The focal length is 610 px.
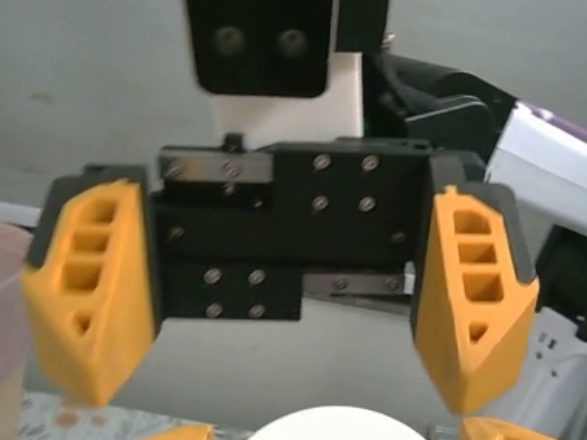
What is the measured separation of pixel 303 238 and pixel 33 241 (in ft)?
0.291

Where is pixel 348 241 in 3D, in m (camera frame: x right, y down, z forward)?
(0.020, 0.008, 0.216)

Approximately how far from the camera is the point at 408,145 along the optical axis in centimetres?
20.6

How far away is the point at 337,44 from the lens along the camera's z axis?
0.182m

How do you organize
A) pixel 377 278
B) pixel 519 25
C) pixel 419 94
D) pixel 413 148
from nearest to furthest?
pixel 413 148, pixel 377 278, pixel 419 94, pixel 519 25

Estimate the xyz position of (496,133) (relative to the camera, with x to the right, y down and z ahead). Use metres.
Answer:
(0.111, -0.047, 0.328)

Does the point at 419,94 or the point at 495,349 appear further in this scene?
the point at 419,94

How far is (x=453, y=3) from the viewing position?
2.399 ft

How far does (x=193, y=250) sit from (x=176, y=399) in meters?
0.801

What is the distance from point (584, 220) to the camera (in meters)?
0.391

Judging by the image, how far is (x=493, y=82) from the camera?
2.480 feet

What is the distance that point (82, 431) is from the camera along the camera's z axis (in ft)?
2.466

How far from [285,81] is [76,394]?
10.5 centimetres

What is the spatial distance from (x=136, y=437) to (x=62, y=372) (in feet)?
2.159

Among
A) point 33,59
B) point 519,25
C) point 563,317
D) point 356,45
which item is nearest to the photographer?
point 356,45

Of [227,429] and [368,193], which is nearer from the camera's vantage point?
[368,193]

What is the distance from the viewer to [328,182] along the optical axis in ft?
0.672

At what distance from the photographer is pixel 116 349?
0.160 metres

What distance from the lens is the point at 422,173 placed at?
202 mm

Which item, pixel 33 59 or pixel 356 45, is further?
pixel 33 59

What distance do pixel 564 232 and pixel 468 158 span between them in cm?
28.6

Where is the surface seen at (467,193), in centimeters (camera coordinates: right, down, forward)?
(5.3, -0.8, 18.3)

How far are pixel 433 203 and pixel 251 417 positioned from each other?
847 mm
